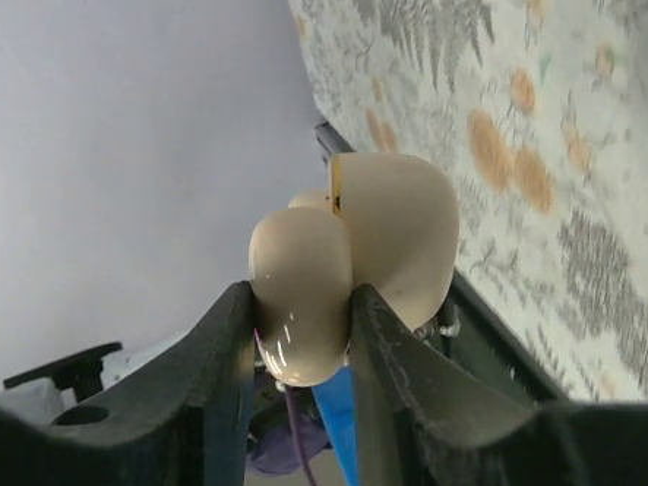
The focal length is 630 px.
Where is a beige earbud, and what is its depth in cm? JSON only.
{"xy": [297, 246], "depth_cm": 12.8}
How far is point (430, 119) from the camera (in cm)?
36.8
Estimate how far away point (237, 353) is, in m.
0.104
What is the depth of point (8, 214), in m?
0.787
